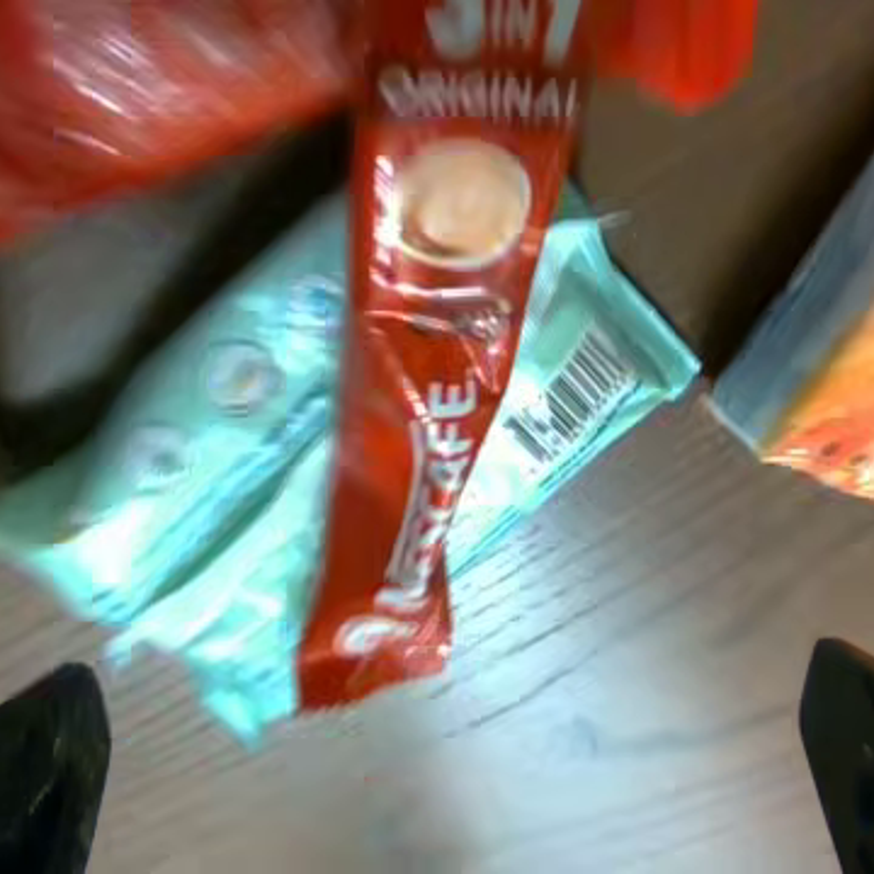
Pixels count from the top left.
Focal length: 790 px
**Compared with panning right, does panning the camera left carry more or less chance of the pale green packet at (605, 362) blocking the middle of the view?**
less

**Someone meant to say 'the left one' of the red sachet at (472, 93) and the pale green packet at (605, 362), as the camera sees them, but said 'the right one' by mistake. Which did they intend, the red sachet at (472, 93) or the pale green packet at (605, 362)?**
the red sachet

